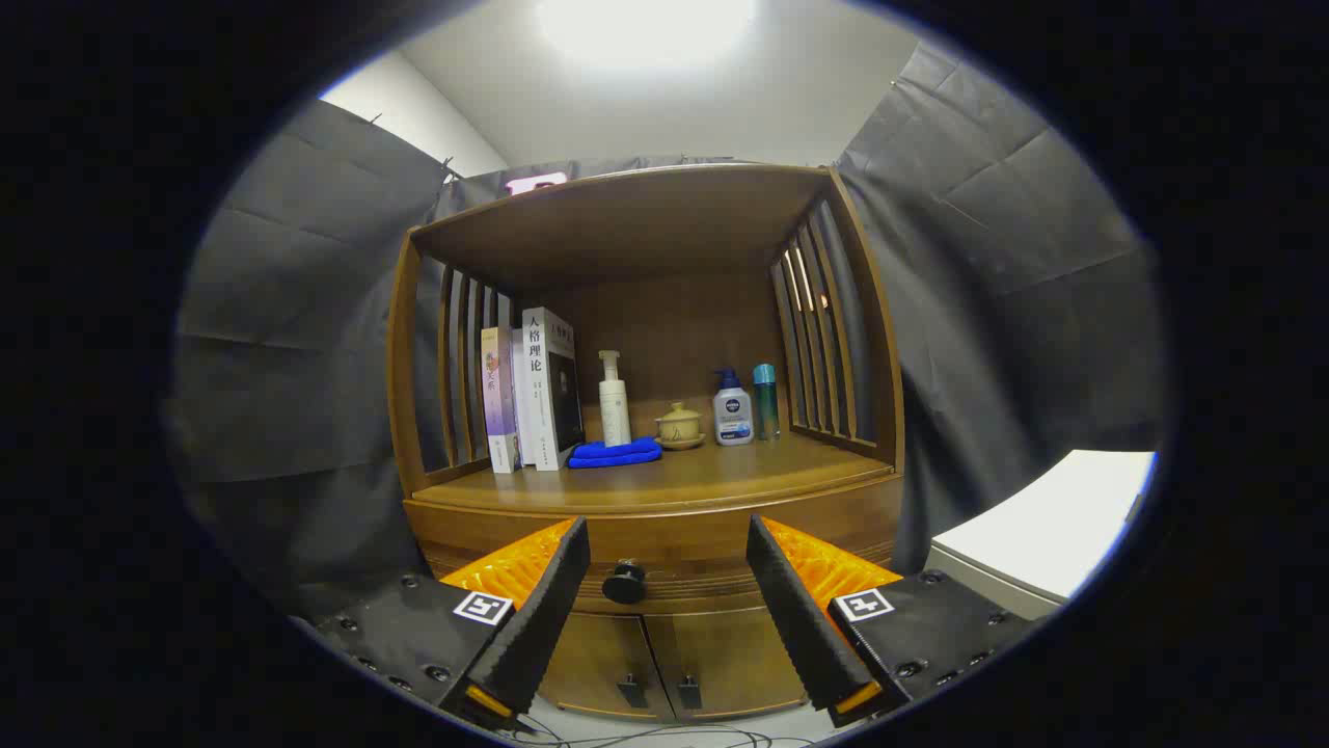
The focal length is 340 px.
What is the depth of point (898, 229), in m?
0.952
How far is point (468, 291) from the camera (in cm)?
44.9
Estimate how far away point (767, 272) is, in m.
0.635
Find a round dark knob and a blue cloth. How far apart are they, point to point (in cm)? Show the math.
Round dark knob: at (625, 583), depth ~ 22.0 cm
Blue cloth: at (593, 455), depth ~ 45.6 cm
Offset in the image plane ~ 9.8 cm
Depth offset = 45.6 - 22.0 = 23.6 cm
Straight-line distance = sqrt(offset in the image plane**2 + depth offset**2) = sqrt(9.8**2 + 23.6**2) = 25.6 cm
